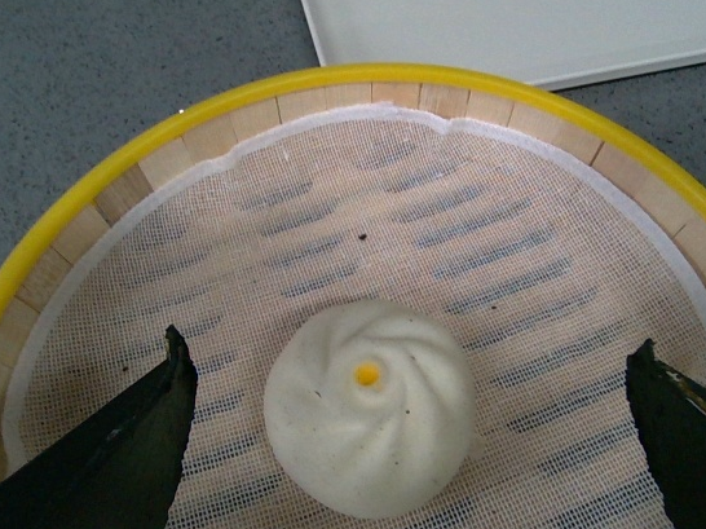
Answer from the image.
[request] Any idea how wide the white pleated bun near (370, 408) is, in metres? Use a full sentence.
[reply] The breadth of the white pleated bun near (370, 408) is about 0.055 metres.
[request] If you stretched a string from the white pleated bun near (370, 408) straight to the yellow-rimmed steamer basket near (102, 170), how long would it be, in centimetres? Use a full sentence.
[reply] The yellow-rimmed steamer basket near (102, 170) lies at a distance from the white pleated bun near (370, 408) of about 10.9 centimetres.
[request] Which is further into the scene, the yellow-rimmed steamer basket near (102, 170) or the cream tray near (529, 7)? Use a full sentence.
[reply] In terms of distance to the camera, between the yellow-rimmed steamer basket near (102, 170) and the cream tray near (529, 7) the larger belongs to the cream tray.
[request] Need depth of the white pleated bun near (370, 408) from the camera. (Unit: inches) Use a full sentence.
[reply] The estimated depth of the white pleated bun near (370, 408) from the camera is 4.8 inches.
